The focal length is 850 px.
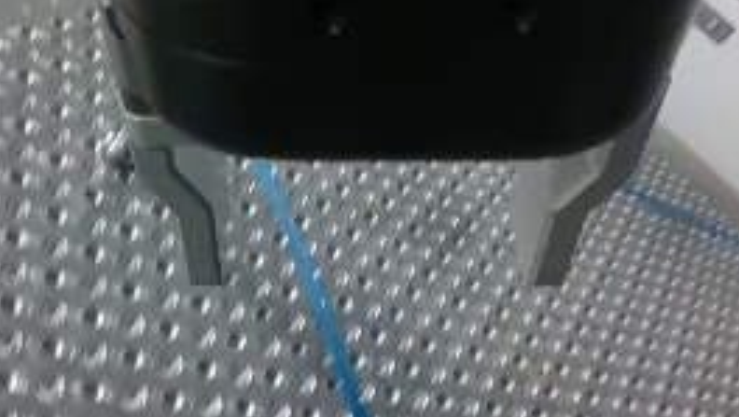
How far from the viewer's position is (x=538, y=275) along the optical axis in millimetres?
174

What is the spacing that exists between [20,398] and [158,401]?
46 mm

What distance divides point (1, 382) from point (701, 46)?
1047mm

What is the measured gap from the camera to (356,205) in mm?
422

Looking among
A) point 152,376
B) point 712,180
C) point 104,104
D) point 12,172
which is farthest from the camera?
point 712,180

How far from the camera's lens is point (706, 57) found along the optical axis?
112.5 cm

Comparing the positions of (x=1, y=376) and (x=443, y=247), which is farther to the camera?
(x=443, y=247)

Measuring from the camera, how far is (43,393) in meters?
0.266

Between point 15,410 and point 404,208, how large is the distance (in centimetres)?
23.8

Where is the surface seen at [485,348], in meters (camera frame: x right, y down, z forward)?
(0.055, 0.067, 0.408)

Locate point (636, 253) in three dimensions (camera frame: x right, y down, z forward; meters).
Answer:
(0.170, 0.029, 0.558)

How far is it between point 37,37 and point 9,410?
0.181 metres

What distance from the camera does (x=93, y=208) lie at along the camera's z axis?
32.5cm

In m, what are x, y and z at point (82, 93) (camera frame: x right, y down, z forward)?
(-0.124, -0.050, 0.361)

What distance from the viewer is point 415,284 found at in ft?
1.343

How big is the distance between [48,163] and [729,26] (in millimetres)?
987

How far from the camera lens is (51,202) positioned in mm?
315

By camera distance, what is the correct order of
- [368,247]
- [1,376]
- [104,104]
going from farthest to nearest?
[368,247]
[104,104]
[1,376]

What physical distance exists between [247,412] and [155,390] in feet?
0.123

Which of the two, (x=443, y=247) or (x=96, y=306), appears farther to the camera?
(x=443, y=247)

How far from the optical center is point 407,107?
9.0 cm

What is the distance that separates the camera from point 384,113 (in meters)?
0.090

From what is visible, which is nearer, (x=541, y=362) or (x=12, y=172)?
(x=12, y=172)
